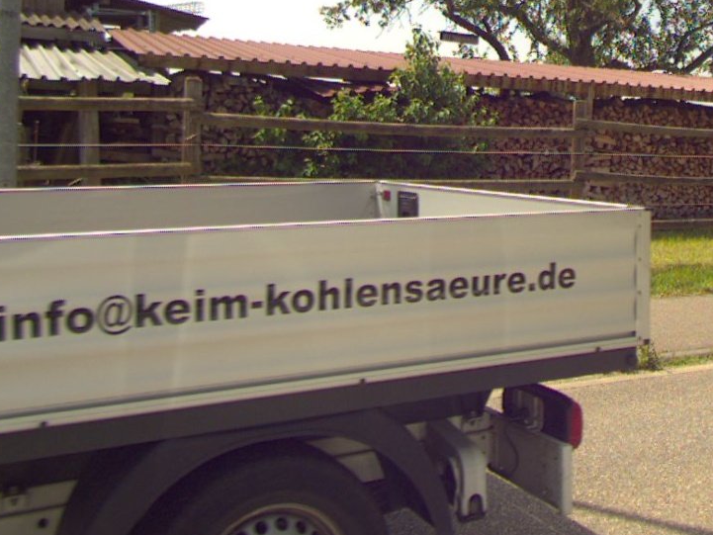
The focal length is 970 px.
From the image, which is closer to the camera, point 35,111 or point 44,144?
point 44,144

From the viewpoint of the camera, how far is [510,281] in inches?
107

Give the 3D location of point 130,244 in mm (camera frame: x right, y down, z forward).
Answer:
(-578, -66, 2640)

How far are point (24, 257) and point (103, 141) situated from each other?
0.63m

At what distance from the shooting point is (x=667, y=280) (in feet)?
9.88

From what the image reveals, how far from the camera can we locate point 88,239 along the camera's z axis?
8.57 ft

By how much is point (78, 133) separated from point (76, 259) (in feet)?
1.85

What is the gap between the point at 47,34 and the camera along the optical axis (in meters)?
3.01

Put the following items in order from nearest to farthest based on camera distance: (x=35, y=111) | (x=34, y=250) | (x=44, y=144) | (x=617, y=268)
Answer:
(x=34, y=250) < (x=44, y=144) < (x=35, y=111) < (x=617, y=268)

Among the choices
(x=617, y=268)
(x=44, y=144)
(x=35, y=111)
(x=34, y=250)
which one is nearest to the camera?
(x=34, y=250)

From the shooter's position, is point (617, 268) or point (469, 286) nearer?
point (469, 286)

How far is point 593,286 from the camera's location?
2.92m

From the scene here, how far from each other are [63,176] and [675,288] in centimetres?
183

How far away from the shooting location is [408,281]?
8.65ft

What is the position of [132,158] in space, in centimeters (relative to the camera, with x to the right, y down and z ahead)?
(-57, -28, 262)

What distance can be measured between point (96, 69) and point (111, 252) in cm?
68

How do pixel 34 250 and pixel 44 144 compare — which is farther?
pixel 44 144

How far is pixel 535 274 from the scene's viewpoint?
280 centimetres

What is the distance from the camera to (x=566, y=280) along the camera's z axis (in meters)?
2.87

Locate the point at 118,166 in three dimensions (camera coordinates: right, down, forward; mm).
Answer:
(-621, -264, 2670)

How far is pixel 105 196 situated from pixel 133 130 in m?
0.18

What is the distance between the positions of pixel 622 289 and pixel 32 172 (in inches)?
67.5

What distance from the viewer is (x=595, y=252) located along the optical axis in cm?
290
